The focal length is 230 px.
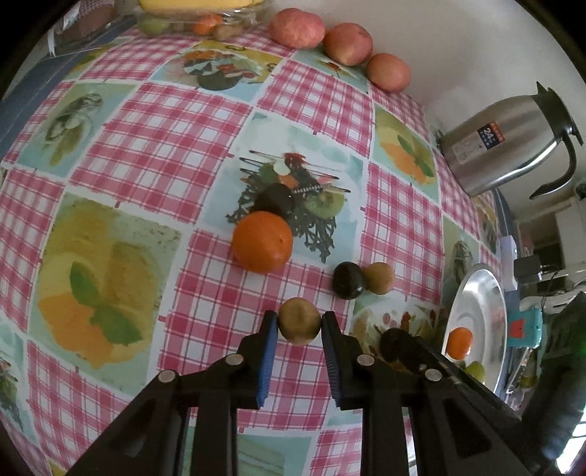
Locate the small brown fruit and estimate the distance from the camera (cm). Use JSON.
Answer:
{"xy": [300, 320], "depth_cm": 11.4}

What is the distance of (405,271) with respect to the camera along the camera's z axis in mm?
193

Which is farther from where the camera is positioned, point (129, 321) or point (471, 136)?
point (471, 136)

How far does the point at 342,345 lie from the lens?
87 millimetres

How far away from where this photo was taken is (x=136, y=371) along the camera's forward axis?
100 millimetres

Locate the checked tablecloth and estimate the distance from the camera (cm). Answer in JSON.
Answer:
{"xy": [154, 154], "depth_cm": 12.9}

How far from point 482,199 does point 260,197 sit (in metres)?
0.442

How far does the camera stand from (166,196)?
0.129 meters

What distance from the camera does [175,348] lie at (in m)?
0.114

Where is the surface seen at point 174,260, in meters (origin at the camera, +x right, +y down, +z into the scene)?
(-0.076, 0.002, 0.125)

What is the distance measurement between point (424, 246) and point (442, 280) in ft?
0.157

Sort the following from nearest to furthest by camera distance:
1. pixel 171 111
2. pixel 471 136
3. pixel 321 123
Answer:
1. pixel 171 111
2. pixel 321 123
3. pixel 471 136

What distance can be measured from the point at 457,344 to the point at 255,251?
222 millimetres

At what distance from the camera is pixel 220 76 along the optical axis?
159 mm

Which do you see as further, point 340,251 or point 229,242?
point 340,251

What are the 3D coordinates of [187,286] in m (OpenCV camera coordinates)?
(-0.067, 0.017, 0.125)

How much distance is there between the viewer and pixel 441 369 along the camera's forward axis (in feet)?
0.320

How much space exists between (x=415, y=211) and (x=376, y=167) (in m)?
0.063

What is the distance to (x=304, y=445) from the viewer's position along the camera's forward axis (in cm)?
12.7
